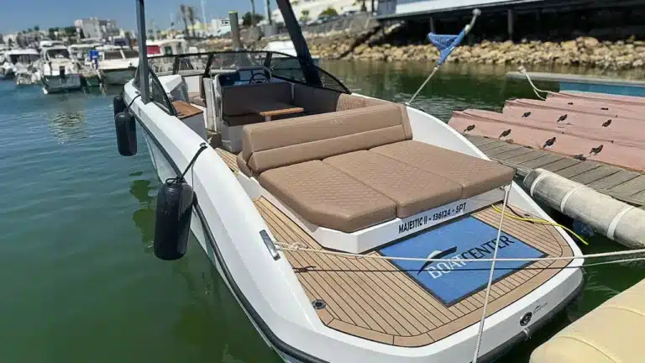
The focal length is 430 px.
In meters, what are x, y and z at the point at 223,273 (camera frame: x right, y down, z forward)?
(-0.82, 0.76, 3.55)

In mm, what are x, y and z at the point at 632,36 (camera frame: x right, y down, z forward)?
(16778, -7833, 23109)

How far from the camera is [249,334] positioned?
12.2 feet

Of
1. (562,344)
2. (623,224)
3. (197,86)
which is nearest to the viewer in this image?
(562,344)

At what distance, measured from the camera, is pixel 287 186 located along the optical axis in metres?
3.69

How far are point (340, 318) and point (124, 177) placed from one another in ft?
21.3

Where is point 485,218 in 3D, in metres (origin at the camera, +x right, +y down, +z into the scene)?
(1.48, 0.34, 3.88)

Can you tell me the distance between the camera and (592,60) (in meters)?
21.9

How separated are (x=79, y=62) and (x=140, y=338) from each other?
2809 centimetres

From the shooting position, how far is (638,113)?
8.14 metres

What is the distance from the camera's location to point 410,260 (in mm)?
3242

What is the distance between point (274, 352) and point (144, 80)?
13.6 feet

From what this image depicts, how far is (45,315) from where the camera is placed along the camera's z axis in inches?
162

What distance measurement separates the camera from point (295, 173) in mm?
3967

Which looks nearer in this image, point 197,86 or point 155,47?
point 197,86

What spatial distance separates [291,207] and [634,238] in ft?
11.0

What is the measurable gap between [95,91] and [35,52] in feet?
55.3

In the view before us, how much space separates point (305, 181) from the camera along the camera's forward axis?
3781 millimetres

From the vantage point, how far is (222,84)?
6.50 m

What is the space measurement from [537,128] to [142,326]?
7284mm

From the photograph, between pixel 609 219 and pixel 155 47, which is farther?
pixel 155 47

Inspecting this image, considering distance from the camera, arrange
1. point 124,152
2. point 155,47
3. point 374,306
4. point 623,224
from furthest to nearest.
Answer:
point 155,47
point 124,152
point 623,224
point 374,306

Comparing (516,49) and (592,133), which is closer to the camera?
(592,133)
